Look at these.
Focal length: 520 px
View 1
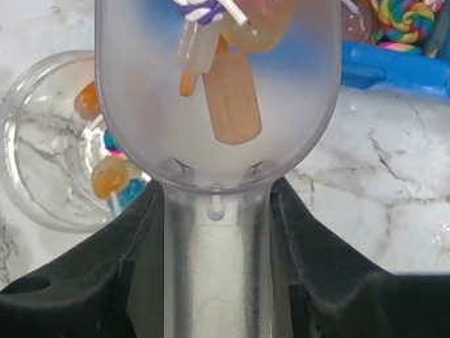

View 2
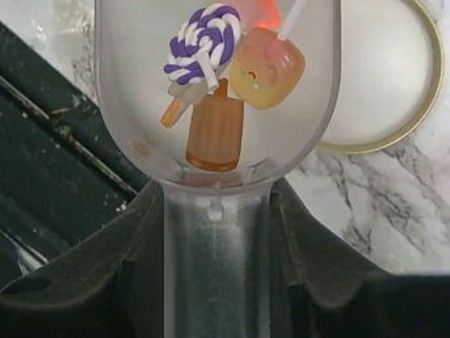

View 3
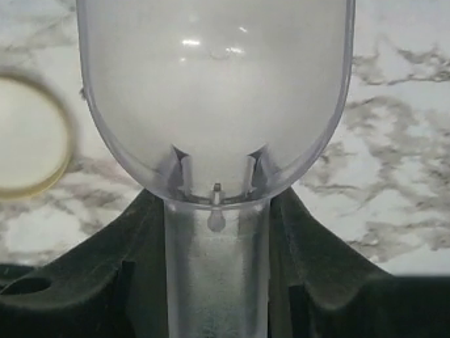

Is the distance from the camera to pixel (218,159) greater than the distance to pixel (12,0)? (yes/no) no
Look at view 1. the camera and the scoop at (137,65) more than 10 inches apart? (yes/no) no
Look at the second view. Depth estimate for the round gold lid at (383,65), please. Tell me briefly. Estimated at 9.7 inches.
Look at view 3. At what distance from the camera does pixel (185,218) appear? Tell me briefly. Maybe 4.6 inches.
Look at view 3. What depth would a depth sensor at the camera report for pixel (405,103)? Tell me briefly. Depth: 14.2 inches.
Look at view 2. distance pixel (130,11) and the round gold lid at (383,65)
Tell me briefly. About 6.2 inches, straight-line.
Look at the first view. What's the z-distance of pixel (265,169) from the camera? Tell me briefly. Depth: 4.7 inches.
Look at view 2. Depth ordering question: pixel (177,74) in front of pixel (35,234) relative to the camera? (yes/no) yes
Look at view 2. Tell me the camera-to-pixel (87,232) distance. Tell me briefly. Roughly 11.6 inches from the viewpoint.
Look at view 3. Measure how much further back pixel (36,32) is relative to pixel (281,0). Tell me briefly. Pixel (36,32) is 7.9 inches farther back.
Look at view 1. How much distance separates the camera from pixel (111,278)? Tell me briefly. It's 3.1 inches away.
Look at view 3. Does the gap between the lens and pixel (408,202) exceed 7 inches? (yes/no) yes
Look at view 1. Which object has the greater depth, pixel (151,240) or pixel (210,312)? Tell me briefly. Pixel (210,312) is deeper.
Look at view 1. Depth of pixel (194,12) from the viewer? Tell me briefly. Somewhere near 4.7 inches.
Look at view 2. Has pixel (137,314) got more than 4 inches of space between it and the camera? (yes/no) no
